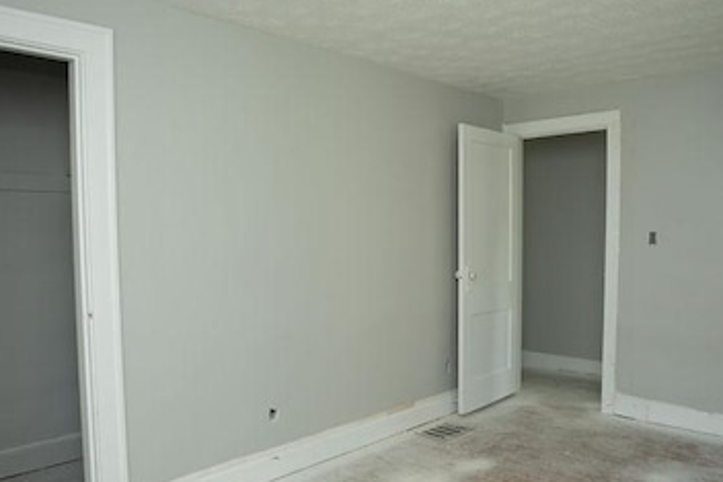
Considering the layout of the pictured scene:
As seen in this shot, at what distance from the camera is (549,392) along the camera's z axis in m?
5.35

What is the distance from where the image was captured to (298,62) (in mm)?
3702

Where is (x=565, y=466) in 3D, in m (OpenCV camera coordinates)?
(1.24, 1.36, 3.61)

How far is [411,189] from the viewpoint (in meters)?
4.45

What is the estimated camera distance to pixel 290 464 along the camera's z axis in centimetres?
362

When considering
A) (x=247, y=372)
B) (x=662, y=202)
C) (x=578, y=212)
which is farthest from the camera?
(x=578, y=212)

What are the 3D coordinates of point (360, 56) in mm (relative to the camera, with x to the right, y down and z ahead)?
(3, -1159, 4007)

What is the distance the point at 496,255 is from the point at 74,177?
3.15 meters

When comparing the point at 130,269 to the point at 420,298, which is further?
the point at 420,298

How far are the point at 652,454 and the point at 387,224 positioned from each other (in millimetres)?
2270

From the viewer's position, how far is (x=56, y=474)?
3712 millimetres

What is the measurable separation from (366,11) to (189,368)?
2.00 m

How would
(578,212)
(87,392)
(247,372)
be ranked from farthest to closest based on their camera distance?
(578,212) → (247,372) → (87,392)

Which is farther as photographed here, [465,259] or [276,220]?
[465,259]

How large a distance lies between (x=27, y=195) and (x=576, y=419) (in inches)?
158

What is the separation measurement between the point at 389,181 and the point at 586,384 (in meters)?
2.92

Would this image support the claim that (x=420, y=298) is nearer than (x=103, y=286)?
No

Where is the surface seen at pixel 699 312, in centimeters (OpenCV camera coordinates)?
(238, 51, 424)

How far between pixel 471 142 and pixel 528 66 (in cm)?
69

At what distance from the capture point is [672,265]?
4.37 meters

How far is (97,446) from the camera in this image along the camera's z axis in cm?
286

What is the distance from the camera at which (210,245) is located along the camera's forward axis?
328 cm

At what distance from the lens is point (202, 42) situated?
325 centimetres
